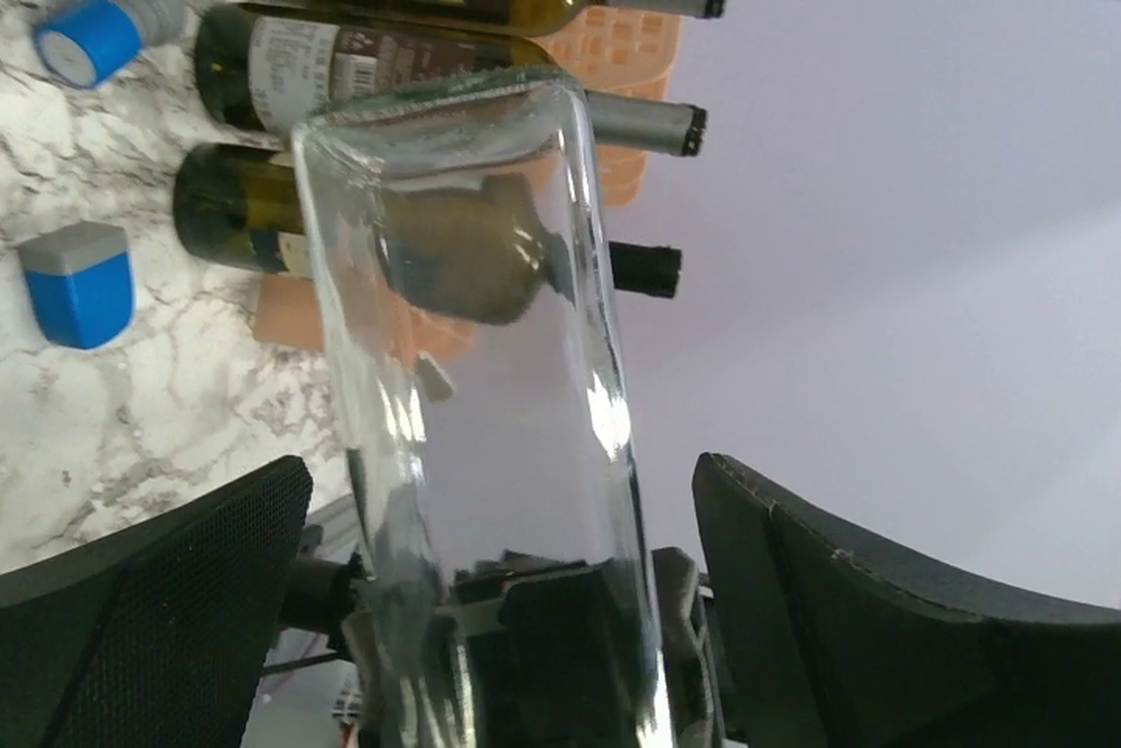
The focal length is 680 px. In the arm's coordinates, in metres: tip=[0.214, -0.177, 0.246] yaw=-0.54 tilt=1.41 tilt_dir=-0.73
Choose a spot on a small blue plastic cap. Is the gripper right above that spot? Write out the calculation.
Small blue plastic cap: at (86, 39)
Where the gripper would land: left of the picture
Offset right in the picture ≈ 0.171 m
Offset up in the picture ≈ -0.033 m
Picture right, in the arm's axes = (cos(yaw), sin(yaw)) = (cos(-0.54), sin(-0.54)) = (0.858, -0.514)
Picture up, in the arm's axes = (-sin(yaw), cos(yaw)) = (0.514, 0.858)
Move = offset right × picture right + offset up × picture up = 0.171 × (0.858, -0.514) + (-0.033) × (0.514, 0.858) = (0.130, -0.116) m
New position = tip + move = (0.214, -0.177) + (0.130, -0.116) = (0.344, -0.293) m
Length of the move = √(0.130² + (-0.116)²) = 0.174 m
Lined up (within 0.02 m)? 0.174 ≥ 0.02, so no
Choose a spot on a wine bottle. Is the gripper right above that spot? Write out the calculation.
Wine bottle: at (284, 58)
Where the gripper would land: left of the picture
Offset right in the picture ≈ 0.256 m
Offset up in the picture ≈ -0.094 m
Picture right, in the arm's axes = (cos(yaw), sin(yaw)) = (cos(-0.54), sin(-0.54)) = (0.858, -0.514)
Picture up, in the arm's axes = (-sin(yaw), cos(yaw)) = (0.514, 0.858)
Move = offset right × picture right + offset up × picture up = 0.256 × (0.858, -0.514) + (-0.094) × (0.514, 0.858) = (0.171, -0.212) m
New position = tip + move = (0.214, -0.177) + (0.171, -0.212) = (0.385, -0.389) m
Length of the move = √(0.171² + (-0.212)²) = 0.272 m
Lined up (within 0.02 m)? 0.272 ≥ 0.02, so no
